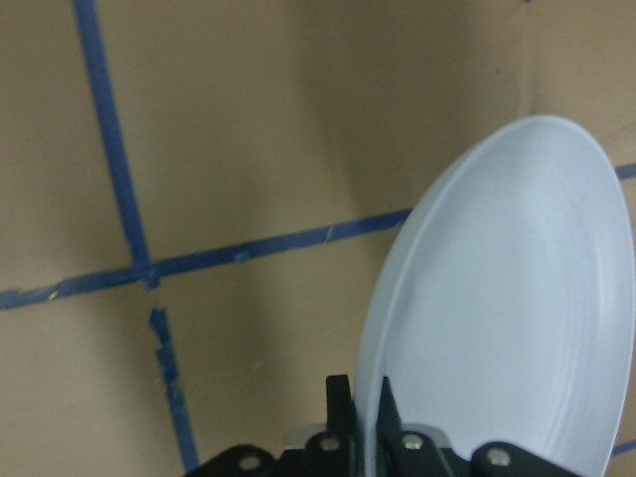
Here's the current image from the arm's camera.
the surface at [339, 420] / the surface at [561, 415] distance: 6 inches
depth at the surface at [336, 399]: 5 inches
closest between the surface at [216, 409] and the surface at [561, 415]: the surface at [561, 415]
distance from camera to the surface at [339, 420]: 5 inches
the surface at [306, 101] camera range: 10 inches
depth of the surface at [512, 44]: 11 inches
